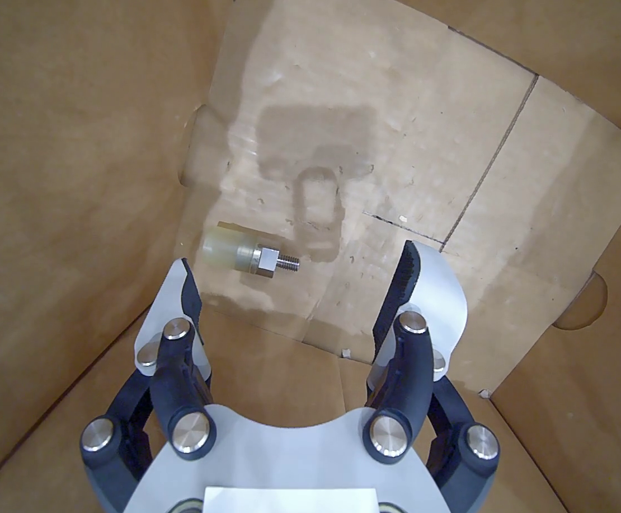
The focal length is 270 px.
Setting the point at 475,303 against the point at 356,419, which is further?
the point at 475,303

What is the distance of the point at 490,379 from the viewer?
0.229 metres

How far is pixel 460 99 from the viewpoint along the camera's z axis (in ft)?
0.508

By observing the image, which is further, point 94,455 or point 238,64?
point 238,64

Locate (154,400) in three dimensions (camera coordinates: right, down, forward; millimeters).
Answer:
(-41, 37, 67)

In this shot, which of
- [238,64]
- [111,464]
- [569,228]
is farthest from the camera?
[569,228]

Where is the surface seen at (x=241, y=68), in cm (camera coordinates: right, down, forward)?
(-4.1, -10.8, 15.0)

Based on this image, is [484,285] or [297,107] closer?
[297,107]

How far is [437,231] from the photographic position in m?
0.183

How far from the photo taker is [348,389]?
0.658 feet

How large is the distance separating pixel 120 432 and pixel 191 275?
0.056 m

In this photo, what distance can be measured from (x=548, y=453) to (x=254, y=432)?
24.4cm

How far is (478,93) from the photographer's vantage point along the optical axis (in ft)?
0.504

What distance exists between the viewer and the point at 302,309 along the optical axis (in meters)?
0.203

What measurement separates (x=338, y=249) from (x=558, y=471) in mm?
217

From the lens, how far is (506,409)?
0.223 m

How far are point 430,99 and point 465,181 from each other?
5.6 centimetres

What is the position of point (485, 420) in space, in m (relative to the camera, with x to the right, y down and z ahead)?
(0.144, 0.136, 0.218)

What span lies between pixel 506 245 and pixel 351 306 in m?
0.119

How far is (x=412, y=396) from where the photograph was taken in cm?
6.7

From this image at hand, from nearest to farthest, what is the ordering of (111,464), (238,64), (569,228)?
(111,464) < (238,64) < (569,228)

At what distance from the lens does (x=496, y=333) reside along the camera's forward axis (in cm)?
21.1

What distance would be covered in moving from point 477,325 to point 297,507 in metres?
0.206
